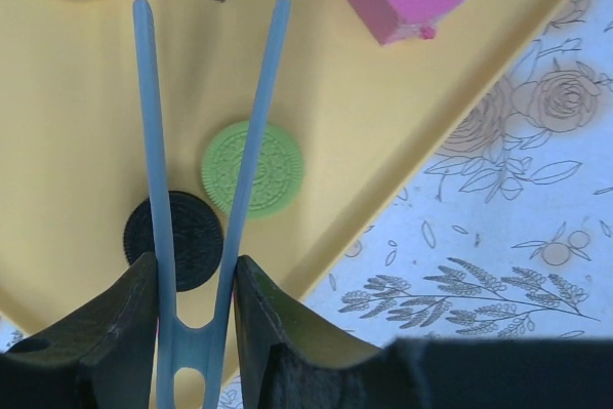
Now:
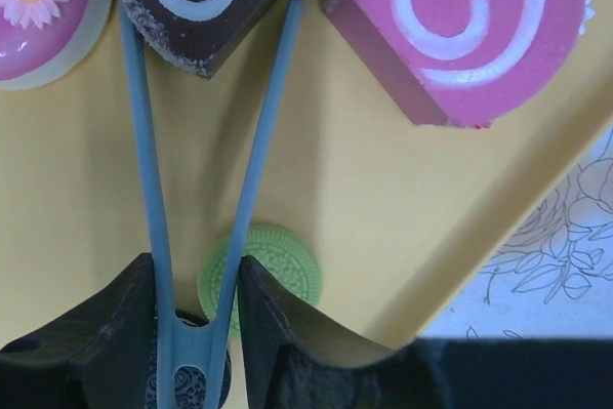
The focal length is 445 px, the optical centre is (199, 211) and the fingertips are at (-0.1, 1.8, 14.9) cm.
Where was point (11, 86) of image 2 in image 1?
out of view
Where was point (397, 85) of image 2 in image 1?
[365, 4]
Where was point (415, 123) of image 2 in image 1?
[380, 42]
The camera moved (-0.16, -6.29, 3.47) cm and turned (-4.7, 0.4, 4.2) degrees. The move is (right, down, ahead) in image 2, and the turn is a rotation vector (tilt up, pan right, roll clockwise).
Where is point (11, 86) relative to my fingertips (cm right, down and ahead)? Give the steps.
Match in image 1: out of view, so can't triangulate
Depth by eye: about 14.1 cm
Right of the camera = (x - centre x) * depth / focal length = (11 - 199) * 14.1 / 445 = -6.0 cm
Down from the camera = (y - centre y) * depth / focal length = (86 - 211) * 14.1 / 445 = -4.0 cm
From the fingertips = (right, down, depth) - fingertips = (-6.0, -4.0, 14.1) - (-0.1, 1.8, 14.9) = (-5.9, -5.8, -0.8) cm
Between the fingers? no
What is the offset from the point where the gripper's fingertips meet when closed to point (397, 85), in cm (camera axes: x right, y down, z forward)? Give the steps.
Match in image 1: (365, 4)
Lens distortion: small
Corrected for the turn = (365, 4) rotated by (4.7, -0.4, -4.2) degrees = (351, -54)
Shift in y = -54 - 85 = -139 px
Pixels from centre = -54 - 211 = -265 px
Depth = (focal length * move down - pixels from centre * move ahead) / shift = (445 * (-6.29) - (-265) * 3.47) / (-139) = (-2799.05 - (-919.55)) / (-139) = -1879.5 / (-139) = 13.5 cm
Right of the camera = (x - centre x) * depth / focal length = (397 - 199) * 13.5 / 445 = 6.0 cm
Down from the camera = (y - centre y) * depth / focal length = (85 - 211) * 13.5 / 445 = -3.8 cm
From the fingertips = (right, down, depth) - fingertips = (6.0, -3.8, 13.5) - (-0.1, 1.8, 14.9) = (6.1, -5.6, -1.4) cm
Between the fingers? no
